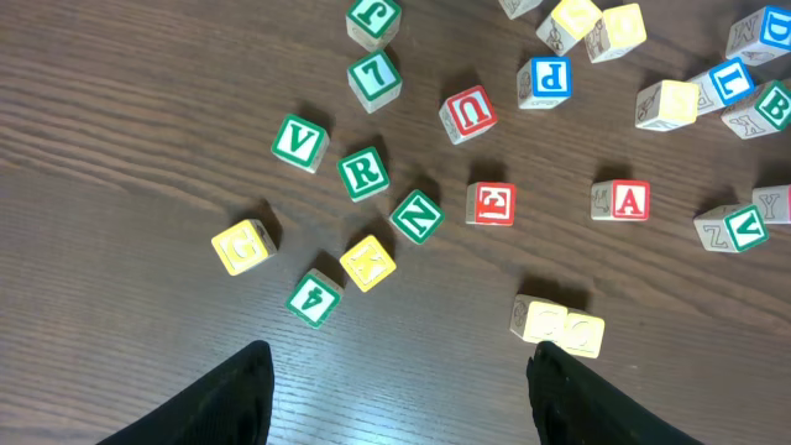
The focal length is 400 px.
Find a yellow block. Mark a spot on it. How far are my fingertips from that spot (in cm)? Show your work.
Where the fingertips would meet: pixel (394, 365), depth ≈ 9.5 cm
Yellow block: pixel (624, 25), depth ≈ 30.1 cm
Ahead = object depth − fingertip depth = 30.1 − 9.5 = 20.6 cm
Right of the fingertips ≈ 17.2 cm
Down from the fingertips ≈ -18.3 cm
Total distance = √(ahead² + right² + down²) = √(20.6² + 17.2² + (-18.3)²) = 32.5 cm
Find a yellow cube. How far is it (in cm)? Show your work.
Pixel: (583, 334)
Opposite edges: (565, 331), (602, 339)
Size in pixels = √((602 − 565)² + (339 − 331)²) = 38 px
Physical size ≈ 2.9 cm
Distance = focal length × physical size ÷ size in pixels = 400 × 2.9 ÷ 38 = 30.5 cm
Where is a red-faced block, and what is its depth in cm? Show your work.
Pixel: (490, 195)
Opposite edges: (491, 183), (491, 224)
Size in pixels = 224 − 183 = 41 px
Physical size ≈ 3.0 cm
Distance = focal length × physical size ÷ size in pixels = 400 × 3.0 ÷ 41 = 29.3 cm
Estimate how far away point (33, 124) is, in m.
0.299
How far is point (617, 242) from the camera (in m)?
0.330
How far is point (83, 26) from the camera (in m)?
0.302
